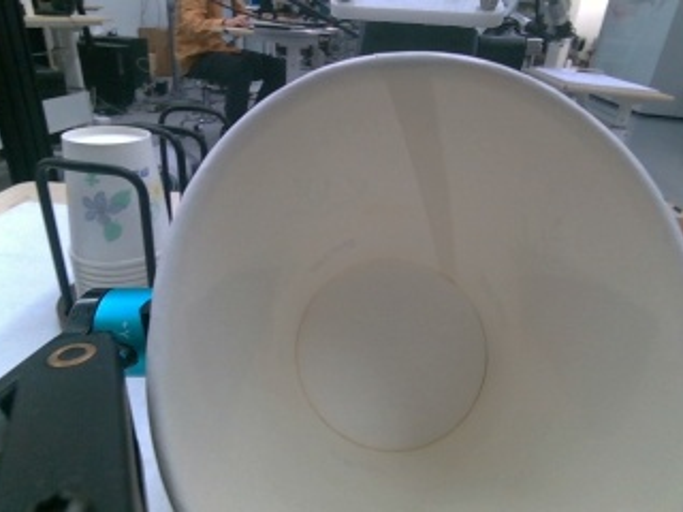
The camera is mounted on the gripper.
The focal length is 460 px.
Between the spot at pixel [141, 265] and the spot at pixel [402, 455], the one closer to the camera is the spot at pixel [402, 455].
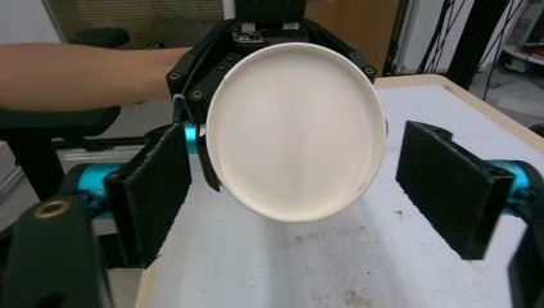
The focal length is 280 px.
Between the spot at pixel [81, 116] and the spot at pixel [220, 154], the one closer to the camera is the spot at pixel [220, 154].
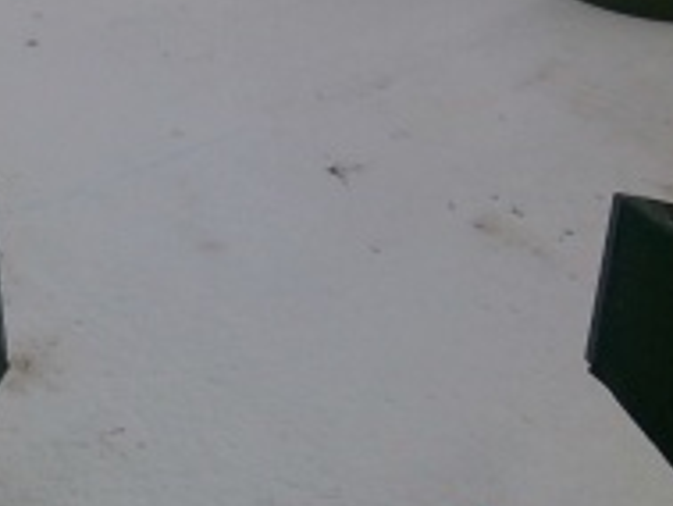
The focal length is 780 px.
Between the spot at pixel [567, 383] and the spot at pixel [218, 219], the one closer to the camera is the spot at pixel [567, 383].
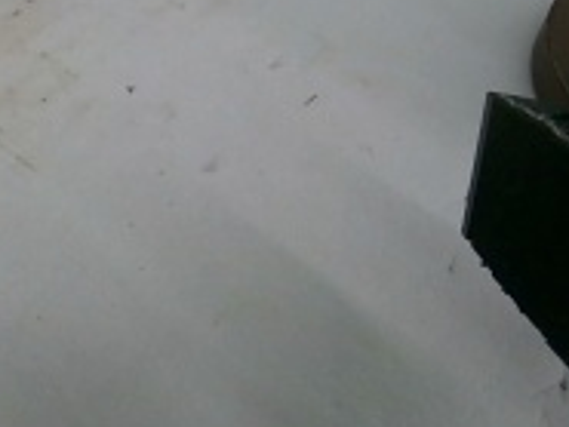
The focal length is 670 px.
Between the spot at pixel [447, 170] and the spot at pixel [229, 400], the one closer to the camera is the spot at pixel [229, 400].
